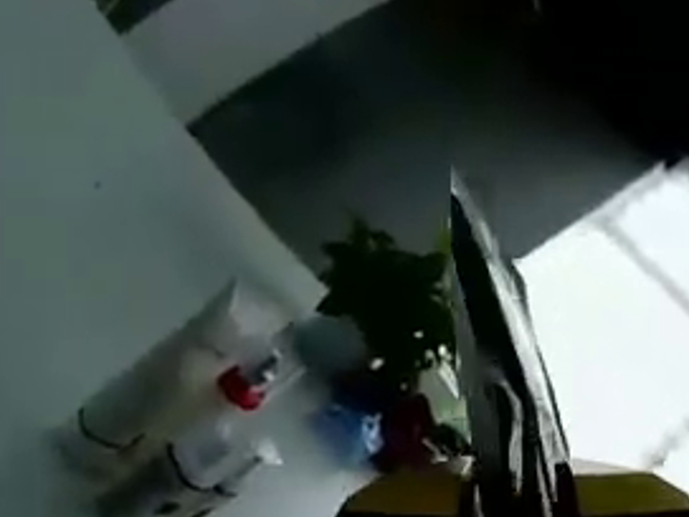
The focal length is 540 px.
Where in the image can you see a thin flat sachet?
(490, 307)

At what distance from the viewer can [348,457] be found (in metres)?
0.814

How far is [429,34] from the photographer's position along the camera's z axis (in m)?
3.342

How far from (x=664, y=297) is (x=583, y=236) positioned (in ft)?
1.645

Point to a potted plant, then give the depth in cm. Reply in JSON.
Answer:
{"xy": [391, 295], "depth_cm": 104.1}

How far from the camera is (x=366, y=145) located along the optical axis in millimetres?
3050

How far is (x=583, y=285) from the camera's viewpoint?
230.1 cm

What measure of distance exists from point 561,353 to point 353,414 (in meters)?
1.660

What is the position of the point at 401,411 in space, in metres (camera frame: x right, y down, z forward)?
(0.104, 0.305, 1.039)

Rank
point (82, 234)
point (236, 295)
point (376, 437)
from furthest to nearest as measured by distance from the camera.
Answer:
point (376, 437) > point (82, 234) > point (236, 295)

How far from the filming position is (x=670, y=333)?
204.5 centimetres

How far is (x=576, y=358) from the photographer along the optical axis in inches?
85.35

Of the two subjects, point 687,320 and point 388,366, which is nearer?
point 388,366

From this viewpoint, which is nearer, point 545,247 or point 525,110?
point 545,247

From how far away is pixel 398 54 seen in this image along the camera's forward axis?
3316 mm

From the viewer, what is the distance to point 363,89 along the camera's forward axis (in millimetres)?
3249

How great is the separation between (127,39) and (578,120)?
8.174 ft

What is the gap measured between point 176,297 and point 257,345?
0.375 metres

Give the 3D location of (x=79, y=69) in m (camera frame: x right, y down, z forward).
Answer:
(-0.430, -0.271, 0.721)
